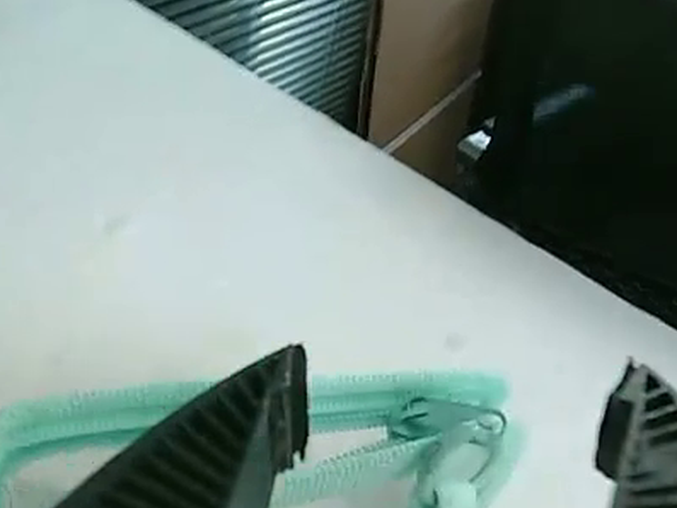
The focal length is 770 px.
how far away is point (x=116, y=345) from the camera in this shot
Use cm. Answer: approx. 44.5cm
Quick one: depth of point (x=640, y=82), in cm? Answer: approx. 60.2cm
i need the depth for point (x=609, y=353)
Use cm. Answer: approx. 50.6cm
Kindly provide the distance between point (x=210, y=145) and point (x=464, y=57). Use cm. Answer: approx. 120.0cm
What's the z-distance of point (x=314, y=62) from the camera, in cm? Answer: approx. 138.1cm
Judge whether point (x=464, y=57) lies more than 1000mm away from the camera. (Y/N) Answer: Y
